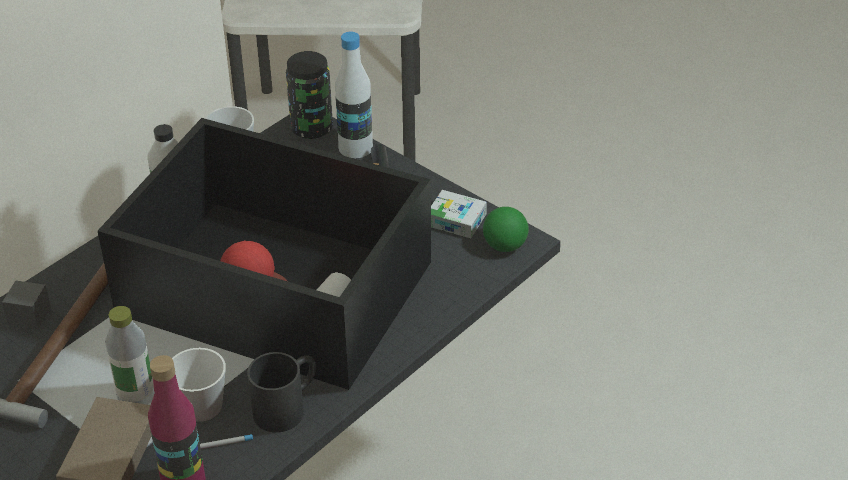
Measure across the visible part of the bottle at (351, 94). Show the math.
True span ≈ 5.9 cm
Opposite edges: (335, 95), (370, 94)
Span in the image = sqrt((370 - 335)^2 + (95 - 94)^2) = 35 px
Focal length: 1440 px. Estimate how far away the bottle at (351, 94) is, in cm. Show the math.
Distance = focal length * true span / span in the image = 1440 * 5.9 / 35 = 242.7 cm
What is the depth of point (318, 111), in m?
2.507
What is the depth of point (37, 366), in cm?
210.4
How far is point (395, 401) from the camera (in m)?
2.902
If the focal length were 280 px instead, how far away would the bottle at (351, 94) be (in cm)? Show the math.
Distance = focal length * true span / span in the image = 280 * 5.9 / 35 = 47.2 cm
